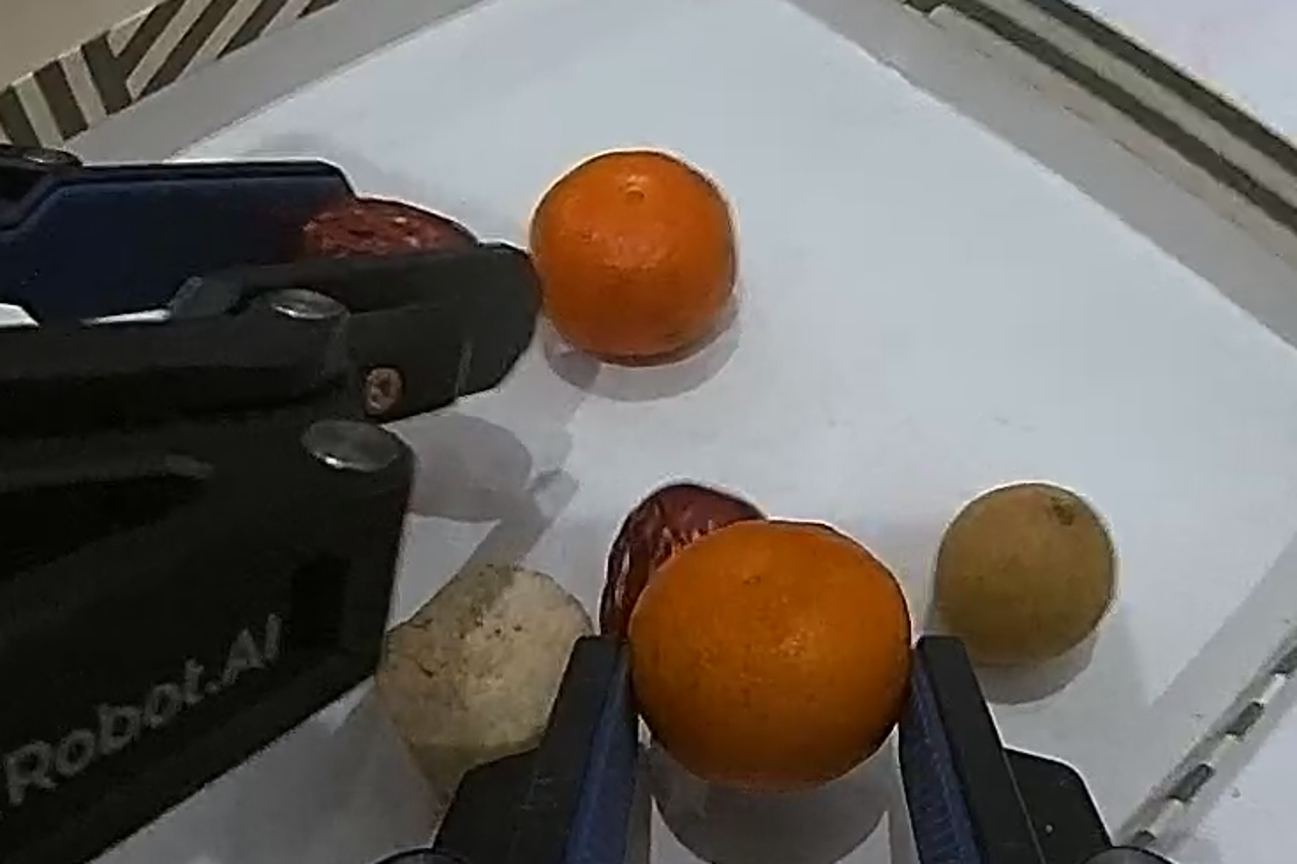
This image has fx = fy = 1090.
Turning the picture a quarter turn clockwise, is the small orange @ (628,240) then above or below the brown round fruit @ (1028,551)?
above
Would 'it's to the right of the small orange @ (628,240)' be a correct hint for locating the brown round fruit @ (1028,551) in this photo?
yes
